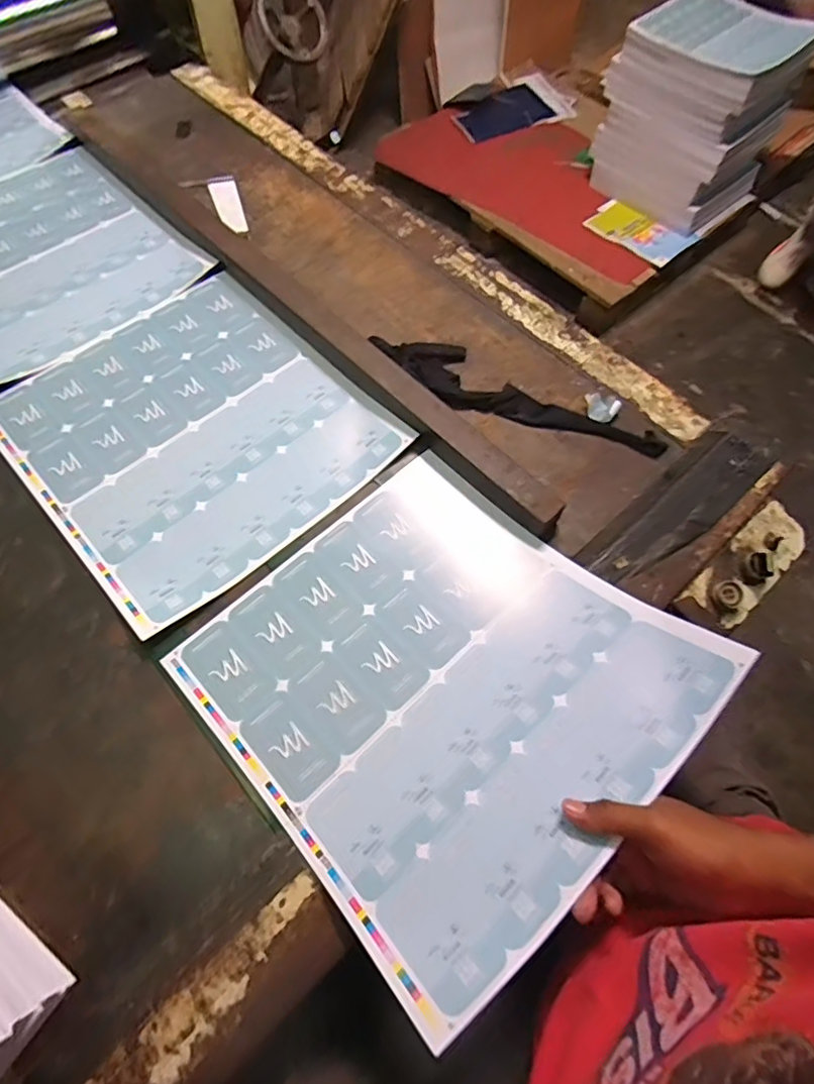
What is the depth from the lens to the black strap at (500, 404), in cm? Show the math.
Edges: (400, 344), (655, 459)
Physical size across the line of sight ≈ 33.2 cm
Size in pixels = √((655 − 400)² + (459 − 344)²) = 280 px
Focal length ≈ 570 px
Distance from the camera = focal length × physical size / size in pixels = 570 × 33.2 / 280 = 67.6 cm
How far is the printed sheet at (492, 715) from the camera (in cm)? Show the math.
Edges: (756, 653), (411, 1024)
Physical size across the line of sight ≈ 45.1 cm
Size in pixels = √((756 − 411)² + (1024 − 653)²) = 507 px
Distance from the camera = focal length × physical size / size in pixels = 570 × 45.1 / 507 = 50.7 cm
